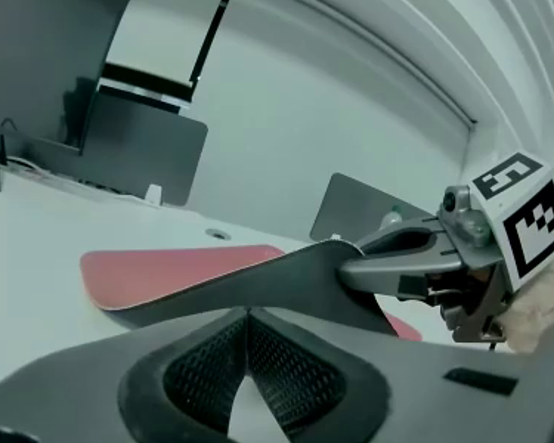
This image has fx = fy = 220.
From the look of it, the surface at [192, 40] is 0.667 metres from the camera.
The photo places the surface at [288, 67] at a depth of 0.819 metres.
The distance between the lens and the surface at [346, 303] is 0.199 metres.
